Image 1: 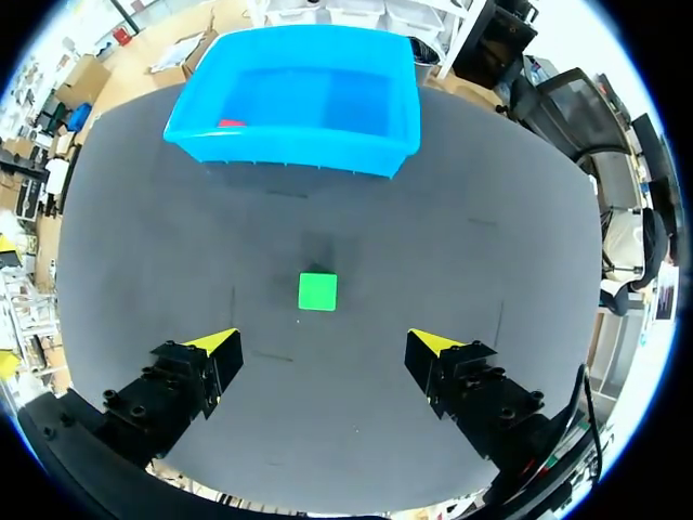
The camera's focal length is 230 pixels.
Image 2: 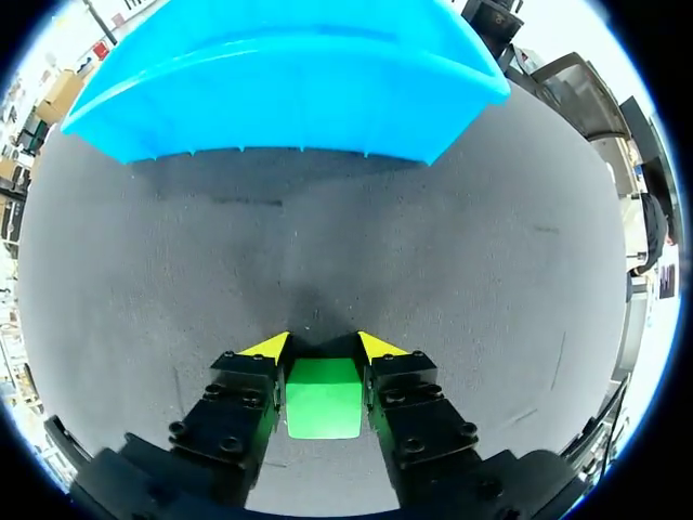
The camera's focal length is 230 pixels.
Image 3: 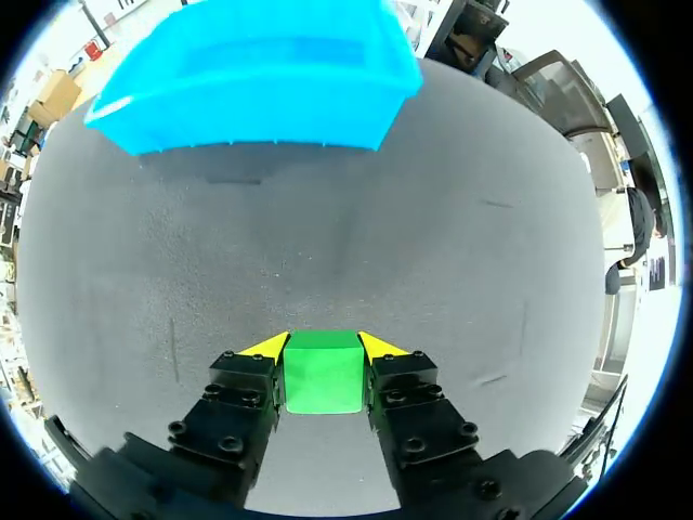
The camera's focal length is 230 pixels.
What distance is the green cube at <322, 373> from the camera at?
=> 9.5 cm
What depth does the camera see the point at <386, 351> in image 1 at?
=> 20.2 cm
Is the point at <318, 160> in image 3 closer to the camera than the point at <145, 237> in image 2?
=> No
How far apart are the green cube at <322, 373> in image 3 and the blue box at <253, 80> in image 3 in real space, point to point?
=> 14.1 cm
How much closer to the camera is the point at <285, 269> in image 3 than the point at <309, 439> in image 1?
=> 5.7 cm
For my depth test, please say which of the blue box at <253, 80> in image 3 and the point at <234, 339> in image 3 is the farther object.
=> The point at <234, 339> in image 3
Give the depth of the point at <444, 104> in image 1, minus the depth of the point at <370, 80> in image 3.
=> 13.9 cm
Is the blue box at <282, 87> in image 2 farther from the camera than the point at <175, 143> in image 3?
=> No
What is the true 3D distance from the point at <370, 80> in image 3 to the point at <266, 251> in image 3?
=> 11.2 cm
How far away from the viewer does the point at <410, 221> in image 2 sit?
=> 10.8 cm
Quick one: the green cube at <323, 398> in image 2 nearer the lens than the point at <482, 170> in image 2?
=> Yes
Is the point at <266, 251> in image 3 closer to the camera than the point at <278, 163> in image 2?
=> No
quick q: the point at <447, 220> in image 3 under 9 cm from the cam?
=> No
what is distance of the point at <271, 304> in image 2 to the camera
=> 10.0 cm
